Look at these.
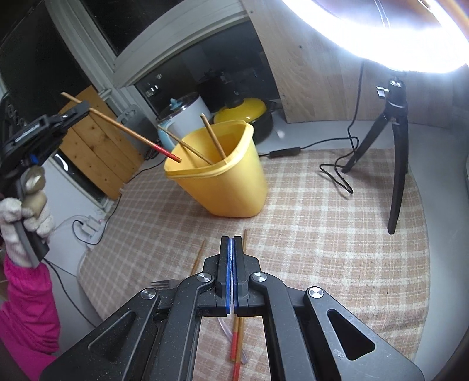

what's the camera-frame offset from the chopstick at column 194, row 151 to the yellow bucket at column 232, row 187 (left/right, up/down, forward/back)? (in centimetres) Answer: Right: 6.8 centimetres / down: 6.8 centimetres / back: 6.6 centimetres
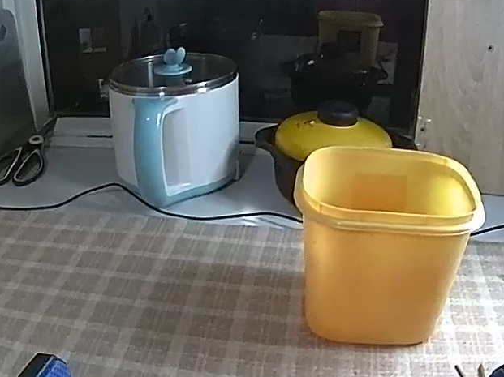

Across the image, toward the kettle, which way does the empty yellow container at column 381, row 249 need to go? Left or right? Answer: Left
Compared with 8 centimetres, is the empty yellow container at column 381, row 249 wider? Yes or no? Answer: Yes
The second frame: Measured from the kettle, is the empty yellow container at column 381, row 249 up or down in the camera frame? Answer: Down
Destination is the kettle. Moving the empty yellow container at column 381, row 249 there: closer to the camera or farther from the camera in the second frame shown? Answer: Farther
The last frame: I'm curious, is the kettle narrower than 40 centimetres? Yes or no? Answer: Yes
